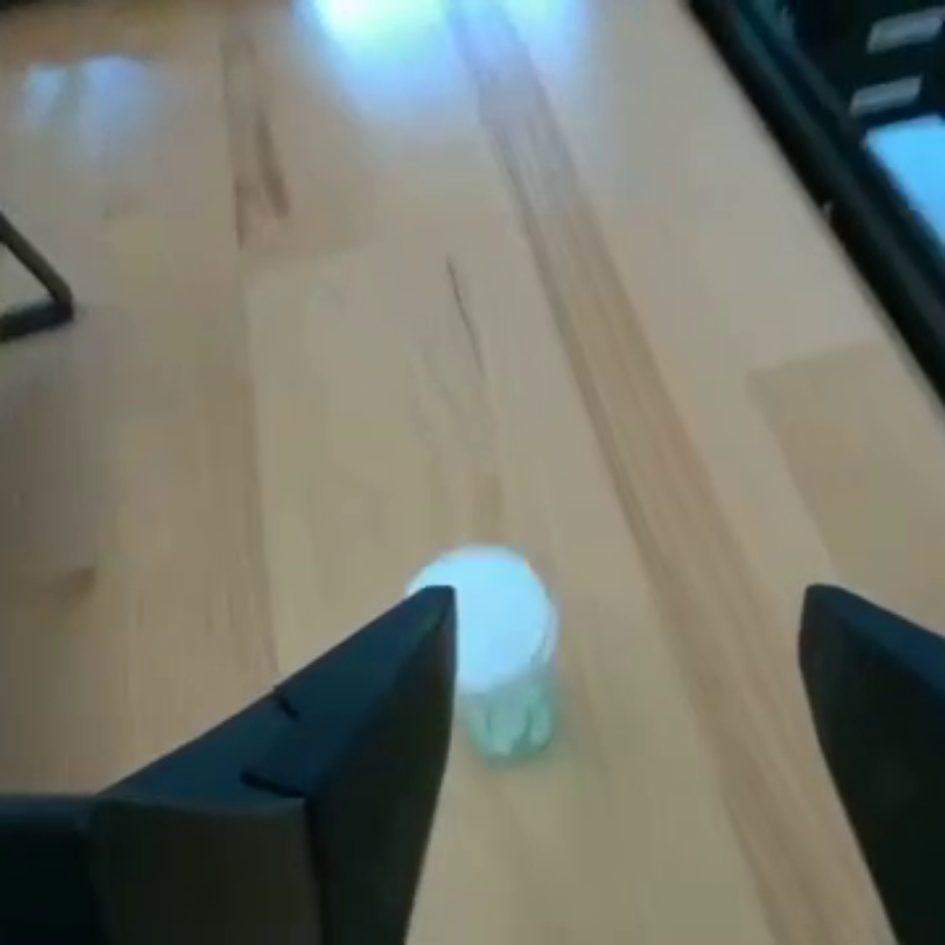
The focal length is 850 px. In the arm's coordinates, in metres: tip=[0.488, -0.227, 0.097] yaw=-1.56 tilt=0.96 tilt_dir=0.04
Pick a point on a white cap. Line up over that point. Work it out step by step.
White cap: pixel (505, 605)
Going straight down, the gripper lands at: (604, 814)
Error right in the picture: about -0.018 m
Error up in the picture: about 0.020 m
Picture right, in the arm's axes = (cos(yaw), sin(yaw)) = (cos(-1.56), sin(-1.56)) = (0.011, -1.000)
Picture up, in the arm's axes = (-sin(yaw), cos(yaw)) = (1.000, 0.011)
Move = error right * picture right + error up * picture up = -0.018 * (0.011, -1.000) + 0.020 * (1.000, 0.011) = (0.020, 0.018) m
Goal = tip + move = (0.488, -0.227) + (0.020, 0.018) = (0.508, -0.209) m
Distance to move = sqrt(0.020^2 + 0.018^2) = 0.027 m
Lined up already (within 0.02 m)? 0.027 >= 0.02, so no
